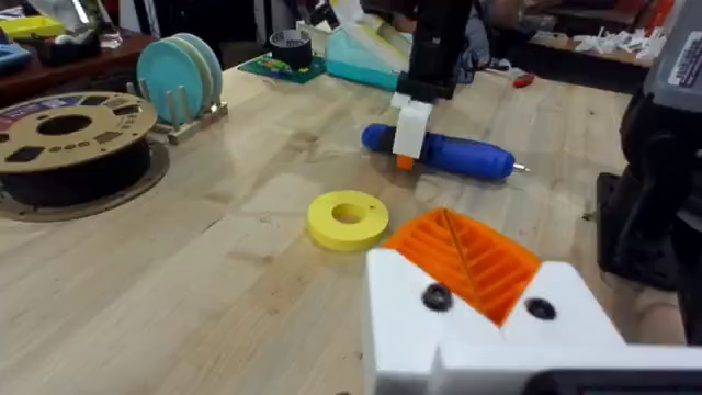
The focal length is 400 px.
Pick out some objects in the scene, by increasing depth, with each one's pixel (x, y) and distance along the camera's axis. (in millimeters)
1. filament spool: [68, 156], 408 mm
2. black tape roll: [65, 187], 428 mm
3. yellow ring: [347, 219], 448 mm
4. blue electric screwdriver: [471, 158], 510 mm
5. teal plate: [162, 65], 575 mm
6. teal plate: [211, 58], 589 mm
7. black tape roll: [292, 47], 786 mm
8. teal box: [346, 58], 795 mm

